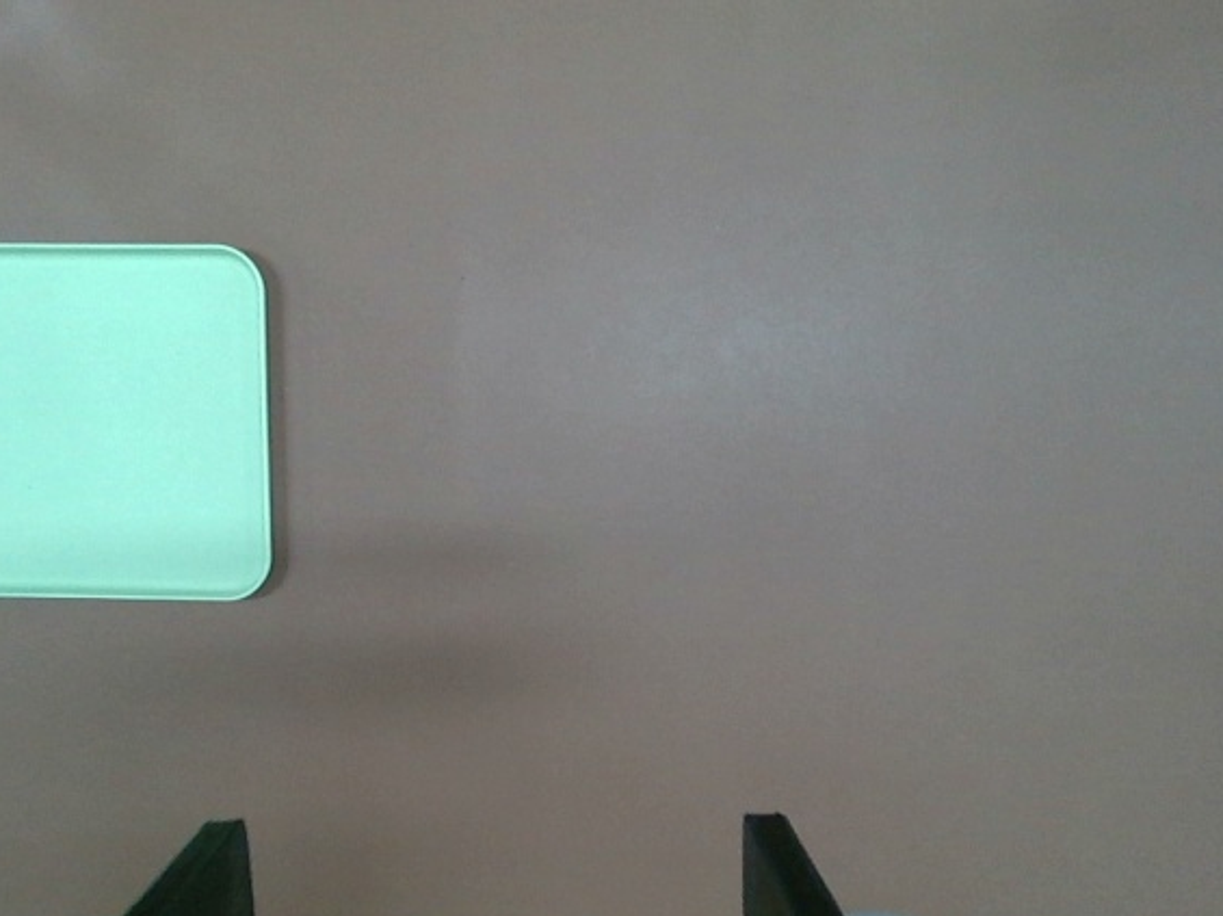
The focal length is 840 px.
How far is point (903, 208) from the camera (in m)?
0.602
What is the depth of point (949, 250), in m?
0.604
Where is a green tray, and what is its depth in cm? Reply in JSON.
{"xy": [63, 399], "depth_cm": 63.0}
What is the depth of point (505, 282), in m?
0.616
